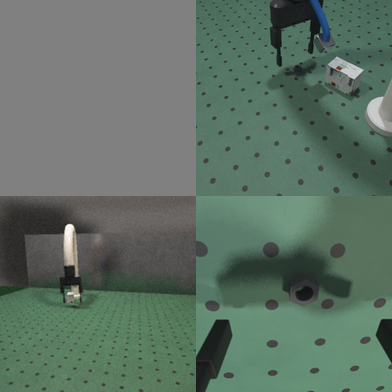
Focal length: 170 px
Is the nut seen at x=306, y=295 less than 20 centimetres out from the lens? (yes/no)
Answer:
yes
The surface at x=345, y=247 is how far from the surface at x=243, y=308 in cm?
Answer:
about 8.5 centimetres
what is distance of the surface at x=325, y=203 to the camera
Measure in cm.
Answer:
about 9.6 centimetres
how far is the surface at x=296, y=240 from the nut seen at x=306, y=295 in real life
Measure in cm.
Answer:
about 4.0 centimetres
